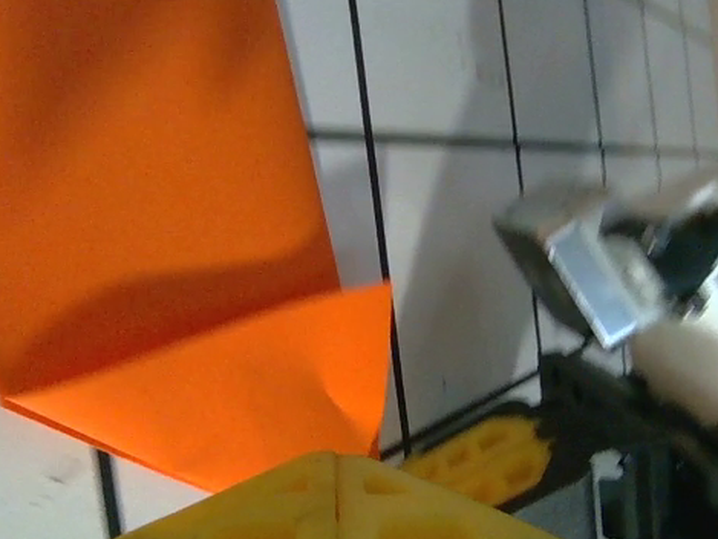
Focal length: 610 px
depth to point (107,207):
5.0 in
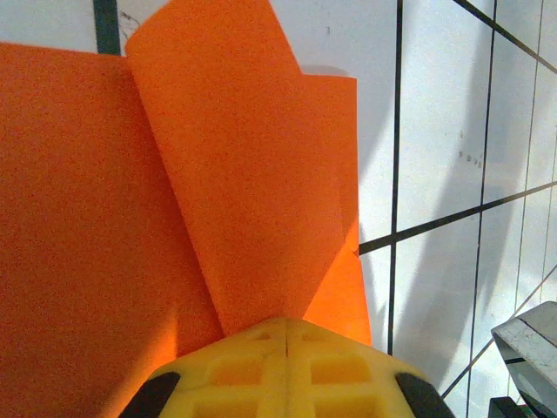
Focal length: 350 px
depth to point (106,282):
2.5 in
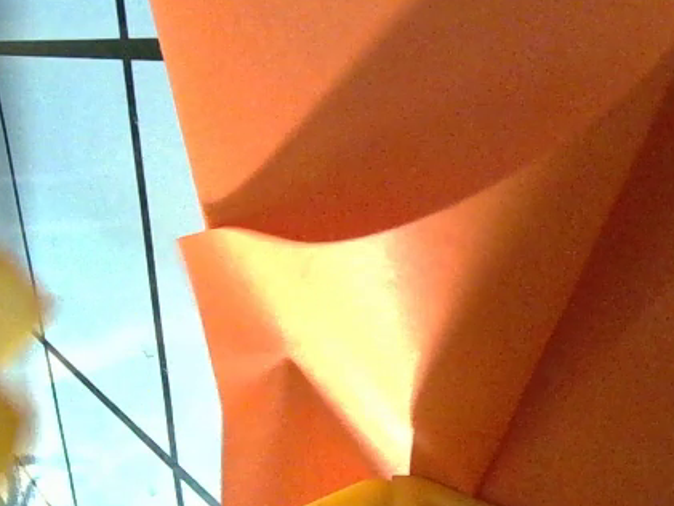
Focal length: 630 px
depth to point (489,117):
2.5 in
